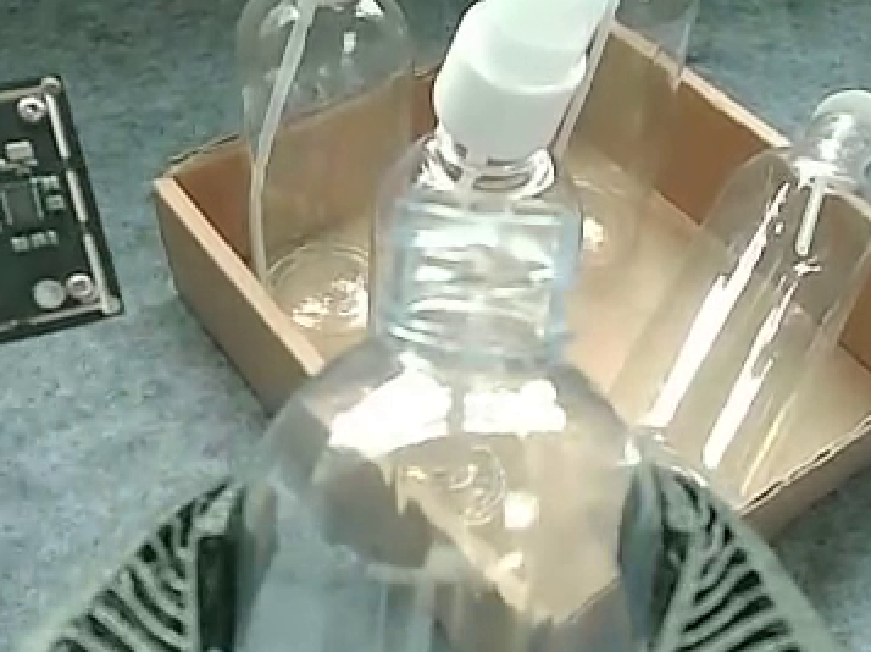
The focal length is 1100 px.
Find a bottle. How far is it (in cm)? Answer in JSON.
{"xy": [320, 35], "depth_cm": 23.8}
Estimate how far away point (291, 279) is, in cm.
29.6
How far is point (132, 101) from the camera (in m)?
0.369
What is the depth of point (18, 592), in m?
0.243
